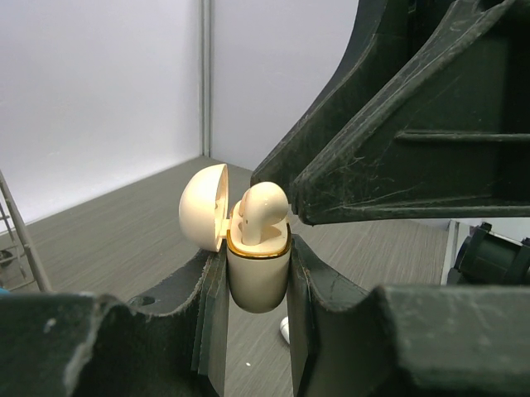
How wide must the gripper open to fit around the seated earbud near [263, 207]? Answer in m. Number only. Answer: 0.013
Work out how long the seated earbud near [263, 207] is. Answer in m. Number only. Answer: 0.019
Distance of the seated earbud near [263, 207] relative to the cream charging case near [258, 268]? Answer in m. Number only. Answer: 0.020
